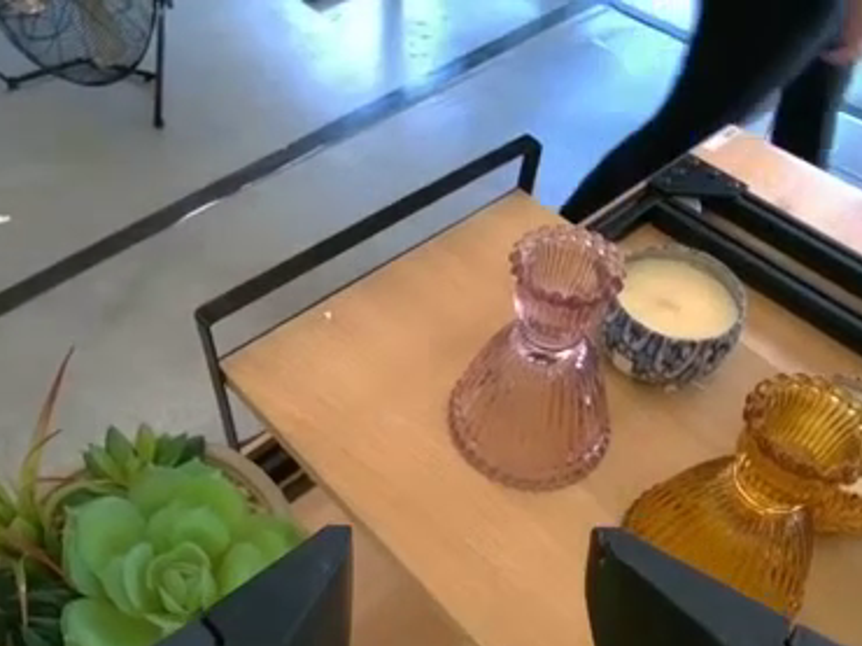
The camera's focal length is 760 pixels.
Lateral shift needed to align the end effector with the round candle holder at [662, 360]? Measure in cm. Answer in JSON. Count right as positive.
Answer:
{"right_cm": 10.2}
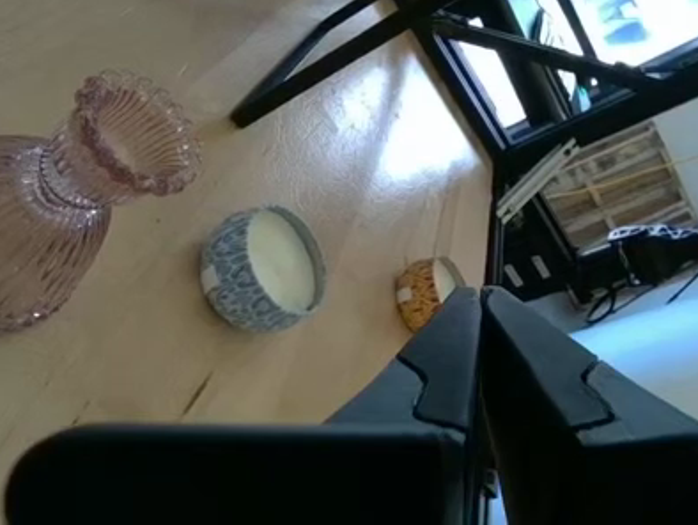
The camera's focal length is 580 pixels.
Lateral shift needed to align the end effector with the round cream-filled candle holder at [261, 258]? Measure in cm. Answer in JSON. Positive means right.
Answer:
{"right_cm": -8.6}
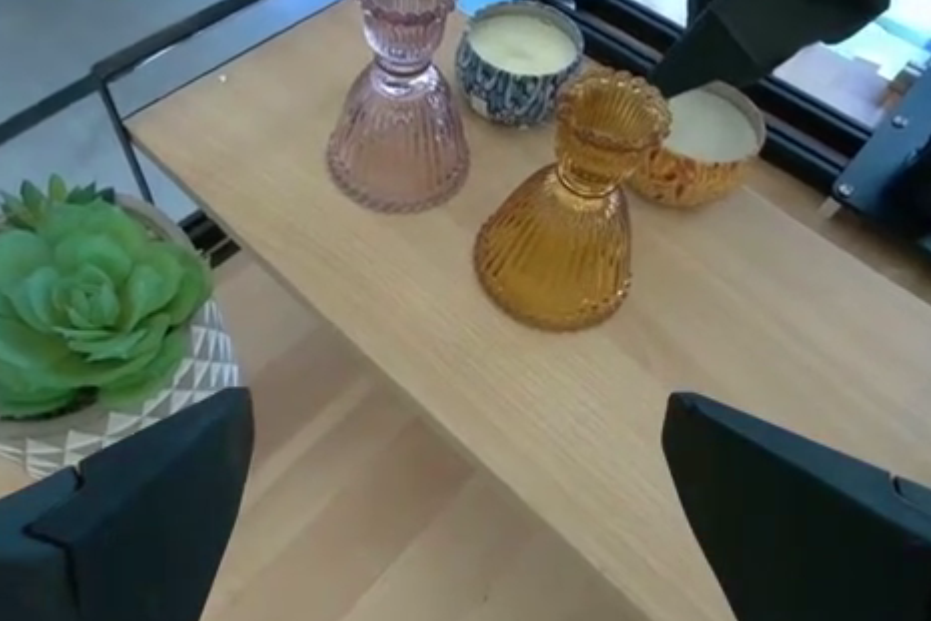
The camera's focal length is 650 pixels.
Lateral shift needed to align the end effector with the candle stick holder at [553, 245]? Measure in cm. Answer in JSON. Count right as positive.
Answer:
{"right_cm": 5.1}
